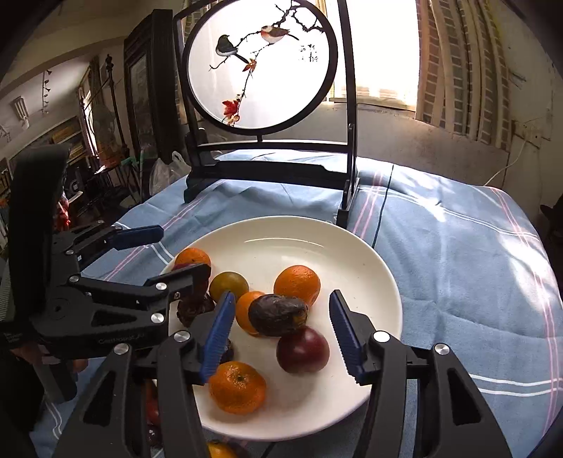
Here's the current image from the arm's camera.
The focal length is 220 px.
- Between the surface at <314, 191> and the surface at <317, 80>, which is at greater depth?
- the surface at <314, 191>
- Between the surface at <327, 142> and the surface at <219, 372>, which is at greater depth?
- the surface at <327, 142>
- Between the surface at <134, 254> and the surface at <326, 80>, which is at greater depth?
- the surface at <134, 254>
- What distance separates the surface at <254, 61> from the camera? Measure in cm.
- 27.3cm
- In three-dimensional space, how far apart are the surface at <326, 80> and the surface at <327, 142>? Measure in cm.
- 10.6cm
